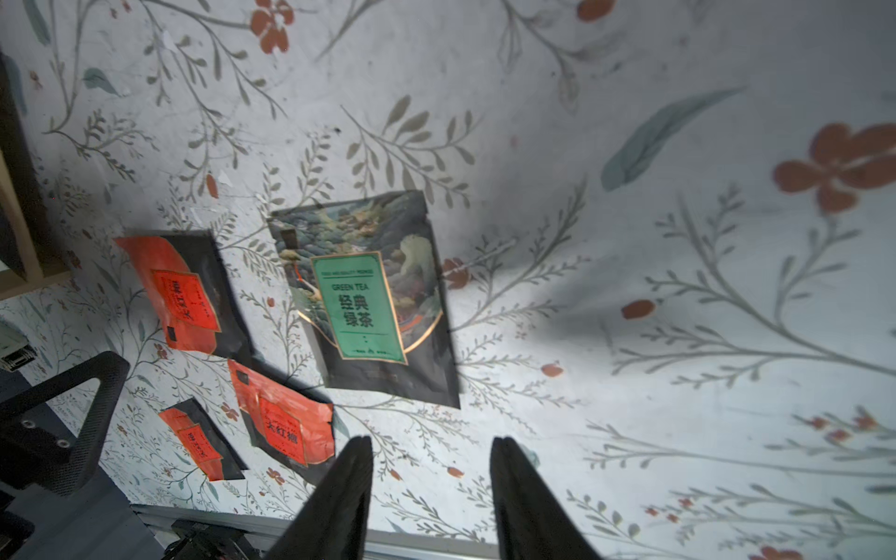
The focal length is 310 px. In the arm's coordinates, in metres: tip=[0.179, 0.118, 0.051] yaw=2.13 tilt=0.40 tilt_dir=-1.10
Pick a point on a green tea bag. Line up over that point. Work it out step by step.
Green tea bag: at (367, 300)
Where the gripper would land: (479, 356)
Gap right in the image ≈ -0.053 m
Gap up in the image ≈ 0.015 m
Image right, in the arm's axes = (cos(yaw), sin(yaw)) = (cos(2.13), sin(2.13)) = (-0.531, 0.848)
Image up, in the arm's axes = (-sin(yaw), cos(yaw)) = (-0.848, -0.531)
Move = gap right × image right + gap up × image up = -0.053 × (-0.531, 0.848) + 0.015 × (-0.848, -0.531) = (0.015, -0.053) m
New position = tip + move = (0.179, 0.118) + (0.015, -0.053) = (0.194, 0.065) m
Distance to move = √(0.015² + (-0.053)²) = 0.055 m
Lined up before moving (within 0.02 m)? 0.055 ≥ 0.02, so no
